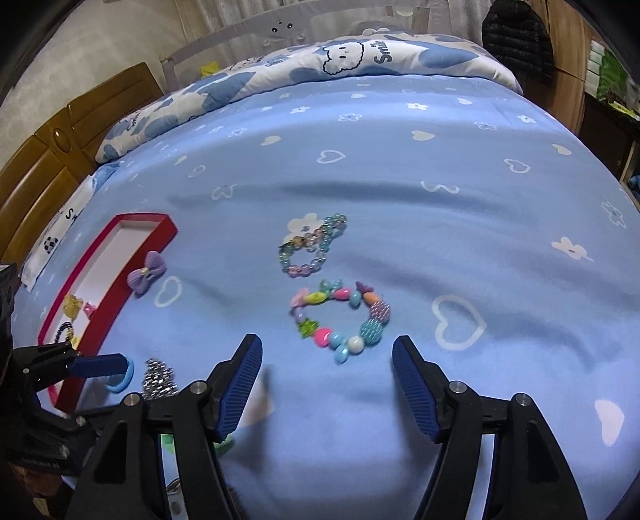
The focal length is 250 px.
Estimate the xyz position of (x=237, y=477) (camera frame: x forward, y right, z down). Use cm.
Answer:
(9.9, -5.0, 11.7)

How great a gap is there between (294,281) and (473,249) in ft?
0.460

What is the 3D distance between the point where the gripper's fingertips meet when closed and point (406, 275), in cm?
7.5

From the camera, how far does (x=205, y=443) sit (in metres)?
0.049

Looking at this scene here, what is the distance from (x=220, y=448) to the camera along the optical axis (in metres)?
0.111

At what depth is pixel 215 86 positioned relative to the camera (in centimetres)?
71.0

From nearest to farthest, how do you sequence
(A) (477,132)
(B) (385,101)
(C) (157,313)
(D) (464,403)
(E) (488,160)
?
1. (D) (464,403)
2. (C) (157,313)
3. (E) (488,160)
4. (A) (477,132)
5. (B) (385,101)

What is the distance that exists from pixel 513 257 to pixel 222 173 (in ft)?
1.254

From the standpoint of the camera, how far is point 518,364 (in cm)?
10.5

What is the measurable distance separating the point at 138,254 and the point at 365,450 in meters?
0.287

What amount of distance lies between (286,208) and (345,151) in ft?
0.419

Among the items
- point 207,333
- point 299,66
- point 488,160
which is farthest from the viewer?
point 299,66

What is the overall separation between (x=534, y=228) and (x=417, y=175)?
135 millimetres

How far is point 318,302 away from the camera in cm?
16.8

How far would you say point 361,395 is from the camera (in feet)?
0.398

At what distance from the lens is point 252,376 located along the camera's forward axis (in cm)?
10.3

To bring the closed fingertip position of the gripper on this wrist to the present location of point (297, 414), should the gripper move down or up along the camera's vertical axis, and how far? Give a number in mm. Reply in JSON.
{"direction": "down", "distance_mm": 41}

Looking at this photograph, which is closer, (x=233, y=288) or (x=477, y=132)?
(x=233, y=288)

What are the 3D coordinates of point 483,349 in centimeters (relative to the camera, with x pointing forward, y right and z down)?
(11.9, 9.4, 4.5)

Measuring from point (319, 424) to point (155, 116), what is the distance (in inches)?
52.15

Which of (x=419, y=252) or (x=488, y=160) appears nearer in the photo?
(x=419, y=252)

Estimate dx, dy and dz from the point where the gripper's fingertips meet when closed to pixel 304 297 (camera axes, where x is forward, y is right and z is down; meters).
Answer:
(0.044, -0.015, -0.020)

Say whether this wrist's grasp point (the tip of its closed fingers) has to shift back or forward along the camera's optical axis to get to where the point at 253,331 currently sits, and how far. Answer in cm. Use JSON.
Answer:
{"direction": "forward", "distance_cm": 3.5}

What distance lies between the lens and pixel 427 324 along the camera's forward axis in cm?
14.0

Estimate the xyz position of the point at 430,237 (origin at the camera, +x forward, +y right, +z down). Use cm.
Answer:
(18.0, 8.3, -2.9)

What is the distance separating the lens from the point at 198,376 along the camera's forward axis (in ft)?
0.481

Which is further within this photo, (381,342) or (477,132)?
(477,132)
